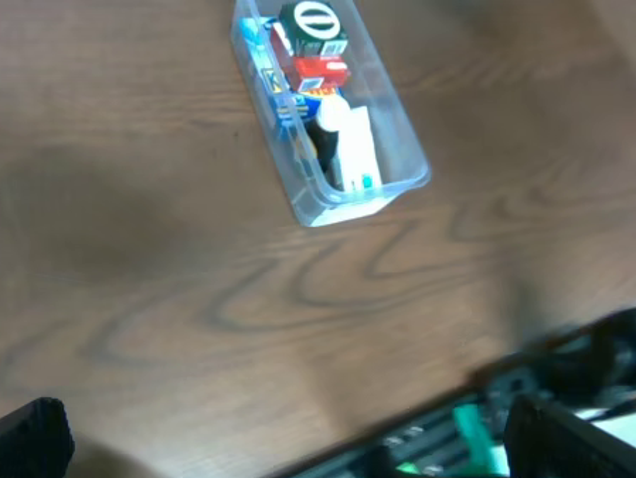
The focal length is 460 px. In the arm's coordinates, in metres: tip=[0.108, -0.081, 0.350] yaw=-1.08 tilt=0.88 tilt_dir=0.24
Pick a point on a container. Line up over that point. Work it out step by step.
Container: at (327, 204)
Where the gripper would land: (160, 435)
Gap right in the image ~ 0.137 m
Gap up in the image ~ 0.217 m
Image right, in the arm's axes = (cos(yaw), sin(yaw)) = (cos(-1.08), sin(-1.08)) = (0.471, -0.882)
Image up, in the arm's axes = (-sin(yaw), cos(yaw)) = (0.882, 0.471)
Move = gap right * image right + gap up * image up = 0.137 * (0.471, -0.882) + 0.217 * (0.882, 0.471) = (0.256, -0.019) m
Goal = tip + move = (0.108, -0.081) + (0.256, -0.019) = (0.364, -0.100) m
Length of the move = sqrt(0.256**2 + (-0.019)**2) = 0.257 m
Lined up before moving (within 0.02 m)? 0.257 >= 0.02, so no
